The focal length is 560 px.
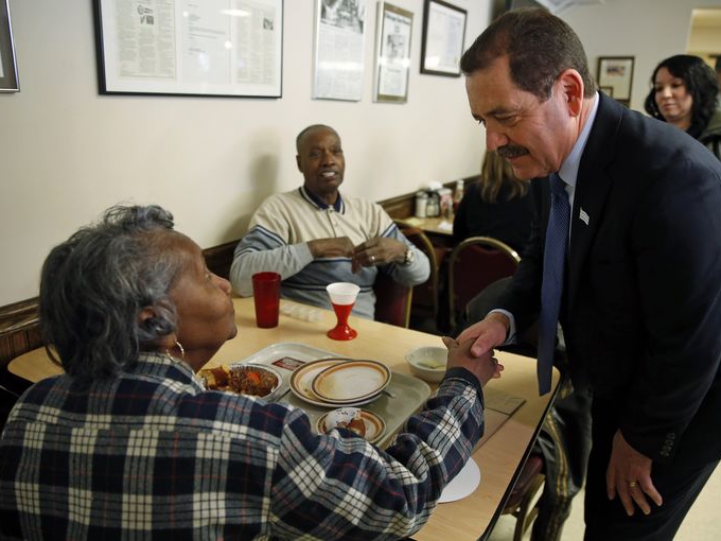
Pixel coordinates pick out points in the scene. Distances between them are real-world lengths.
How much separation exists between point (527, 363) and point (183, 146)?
4.50 feet

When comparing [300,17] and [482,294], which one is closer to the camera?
[482,294]

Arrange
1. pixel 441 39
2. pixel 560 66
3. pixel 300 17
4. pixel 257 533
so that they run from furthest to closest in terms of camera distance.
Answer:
pixel 441 39 > pixel 300 17 > pixel 560 66 > pixel 257 533

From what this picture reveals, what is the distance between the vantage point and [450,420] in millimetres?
946

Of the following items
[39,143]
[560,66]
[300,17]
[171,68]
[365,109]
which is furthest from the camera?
[365,109]

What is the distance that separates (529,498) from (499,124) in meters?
1.05

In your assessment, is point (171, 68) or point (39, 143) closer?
point (39, 143)

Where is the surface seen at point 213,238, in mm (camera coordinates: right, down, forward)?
(-570, -126, 2212)

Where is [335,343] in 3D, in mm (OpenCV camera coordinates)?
(-71, 210, 1625)

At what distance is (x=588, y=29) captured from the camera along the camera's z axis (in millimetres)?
5403

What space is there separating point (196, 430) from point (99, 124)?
1.30 meters

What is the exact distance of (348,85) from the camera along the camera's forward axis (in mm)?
2765

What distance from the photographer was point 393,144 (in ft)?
10.9

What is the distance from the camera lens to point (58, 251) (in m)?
0.83

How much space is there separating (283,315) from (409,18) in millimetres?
2133

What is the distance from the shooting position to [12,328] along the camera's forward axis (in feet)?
5.23

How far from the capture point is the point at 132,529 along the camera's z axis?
2.46 feet

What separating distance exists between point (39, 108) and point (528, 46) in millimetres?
1305

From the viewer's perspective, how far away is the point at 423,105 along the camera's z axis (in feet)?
11.8

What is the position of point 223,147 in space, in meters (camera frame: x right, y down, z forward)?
(-0.52, -0.47, 2.16)

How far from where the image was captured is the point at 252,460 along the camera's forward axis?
2.43ft

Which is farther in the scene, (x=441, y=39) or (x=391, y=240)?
(x=441, y=39)

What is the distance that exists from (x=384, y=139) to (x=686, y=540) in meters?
2.36
